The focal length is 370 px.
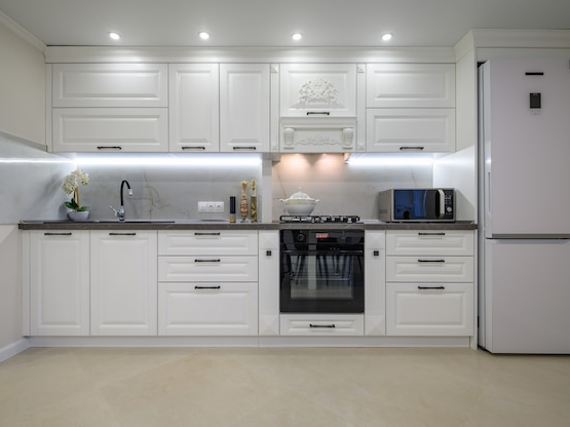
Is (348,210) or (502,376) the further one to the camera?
(348,210)

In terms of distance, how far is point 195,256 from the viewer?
272 cm

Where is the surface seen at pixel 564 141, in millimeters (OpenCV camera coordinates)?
(1940, -503, 2631)

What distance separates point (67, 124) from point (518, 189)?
3.44 meters

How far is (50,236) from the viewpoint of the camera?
266cm

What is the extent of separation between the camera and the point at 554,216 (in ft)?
8.61

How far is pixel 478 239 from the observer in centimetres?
278

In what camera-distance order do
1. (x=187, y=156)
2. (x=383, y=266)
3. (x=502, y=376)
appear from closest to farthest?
(x=502, y=376), (x=383, y=266), (x=187, y=156)

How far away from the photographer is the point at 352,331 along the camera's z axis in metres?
2.74

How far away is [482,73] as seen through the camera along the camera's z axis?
2.75m

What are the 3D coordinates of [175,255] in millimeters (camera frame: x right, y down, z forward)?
(-812, 307, 2708)

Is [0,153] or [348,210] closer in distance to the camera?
[0,153]

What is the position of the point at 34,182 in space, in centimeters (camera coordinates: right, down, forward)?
(-195, -24, 281)

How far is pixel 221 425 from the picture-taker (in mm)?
1726

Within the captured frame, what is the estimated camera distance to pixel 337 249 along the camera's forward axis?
2.74 m

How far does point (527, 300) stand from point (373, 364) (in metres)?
1.19

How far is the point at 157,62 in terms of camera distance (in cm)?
295

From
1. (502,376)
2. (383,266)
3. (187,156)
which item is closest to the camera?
(502,376)

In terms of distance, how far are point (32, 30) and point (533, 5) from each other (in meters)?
3.49

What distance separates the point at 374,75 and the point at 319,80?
0.44 metres

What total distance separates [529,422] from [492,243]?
1.20 m

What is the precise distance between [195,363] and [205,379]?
0.83ft
